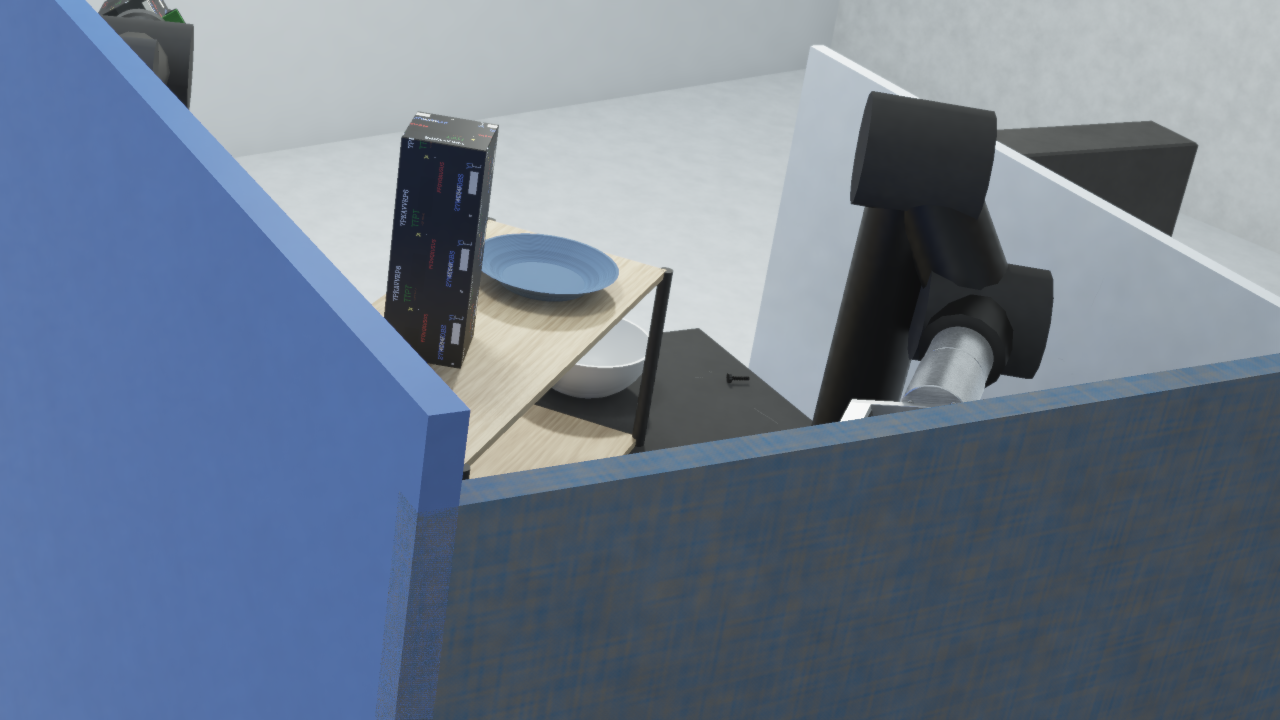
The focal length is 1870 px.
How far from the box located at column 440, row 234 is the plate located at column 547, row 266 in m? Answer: 0.30 meters
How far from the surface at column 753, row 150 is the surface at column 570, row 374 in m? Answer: 3.27 meters
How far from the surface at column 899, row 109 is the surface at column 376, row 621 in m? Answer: 0.81 meters
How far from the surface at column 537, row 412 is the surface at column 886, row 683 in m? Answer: 1.08 meters
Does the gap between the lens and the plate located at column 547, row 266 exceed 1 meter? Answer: Yep
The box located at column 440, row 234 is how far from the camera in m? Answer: 1.65 meters
